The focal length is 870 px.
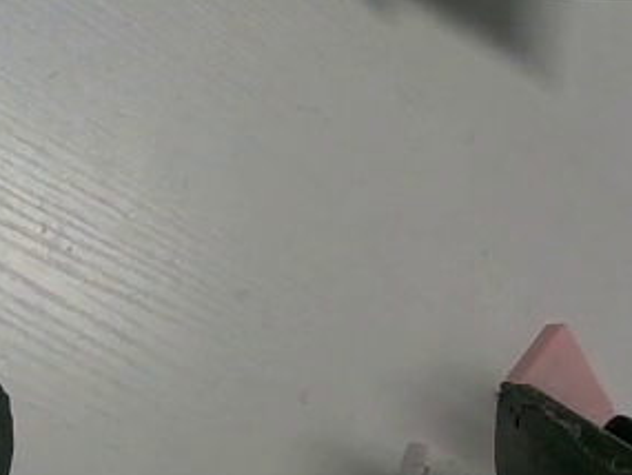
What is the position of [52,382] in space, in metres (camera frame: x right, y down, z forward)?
(-0.089, 0.049, 0.286)

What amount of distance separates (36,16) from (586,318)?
0.31m

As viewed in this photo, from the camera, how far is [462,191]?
16.14 inches

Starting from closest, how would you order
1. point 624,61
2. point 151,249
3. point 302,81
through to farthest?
point 151,249
point 302,81
point 624,61

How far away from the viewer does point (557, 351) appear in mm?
428

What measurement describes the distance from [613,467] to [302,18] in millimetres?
291

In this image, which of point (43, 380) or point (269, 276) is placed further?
point (269, 276)

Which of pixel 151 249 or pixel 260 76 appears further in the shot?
pixel 260 76

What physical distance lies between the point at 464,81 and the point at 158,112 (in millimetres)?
162

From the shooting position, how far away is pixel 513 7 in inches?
17.44

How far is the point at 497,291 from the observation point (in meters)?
0.42

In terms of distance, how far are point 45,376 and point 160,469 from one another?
5.5 cm

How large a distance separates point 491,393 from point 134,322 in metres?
0.18

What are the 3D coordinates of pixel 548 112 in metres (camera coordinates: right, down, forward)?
(0.118, -0.063, 0.452)

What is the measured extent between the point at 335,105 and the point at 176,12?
0.08 metres

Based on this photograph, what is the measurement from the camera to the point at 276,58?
1.166 ft

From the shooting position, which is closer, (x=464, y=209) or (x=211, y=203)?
(x=211, y=203)

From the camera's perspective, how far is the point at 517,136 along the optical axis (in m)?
0.44

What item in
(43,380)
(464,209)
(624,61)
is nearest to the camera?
(43,380)

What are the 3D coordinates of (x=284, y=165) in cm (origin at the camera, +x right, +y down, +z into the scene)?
(-1.3, -2.8, 35.2)

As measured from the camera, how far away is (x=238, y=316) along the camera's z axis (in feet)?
1.09

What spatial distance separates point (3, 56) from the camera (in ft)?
0.95

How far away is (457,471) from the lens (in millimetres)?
390
